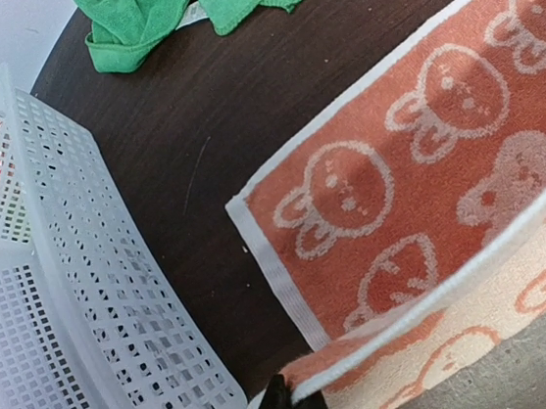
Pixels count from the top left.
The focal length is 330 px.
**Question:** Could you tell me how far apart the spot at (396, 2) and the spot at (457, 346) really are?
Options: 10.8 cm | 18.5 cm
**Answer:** 18.5 cm

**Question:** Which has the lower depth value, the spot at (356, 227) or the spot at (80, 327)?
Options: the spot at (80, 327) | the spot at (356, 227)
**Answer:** the spot at (80, 327)

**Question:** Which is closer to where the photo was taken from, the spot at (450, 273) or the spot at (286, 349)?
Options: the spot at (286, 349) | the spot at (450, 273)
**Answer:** the spot at (450, 273)

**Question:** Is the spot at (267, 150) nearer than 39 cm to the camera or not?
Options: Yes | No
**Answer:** Yes

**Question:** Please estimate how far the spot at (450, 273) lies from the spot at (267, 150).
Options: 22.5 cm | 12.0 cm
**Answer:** 12.0 cm

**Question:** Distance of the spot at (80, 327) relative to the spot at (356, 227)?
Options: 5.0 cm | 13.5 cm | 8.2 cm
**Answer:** 13.5 cm

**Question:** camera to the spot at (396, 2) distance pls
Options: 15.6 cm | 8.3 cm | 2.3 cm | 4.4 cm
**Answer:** 15.6 cm

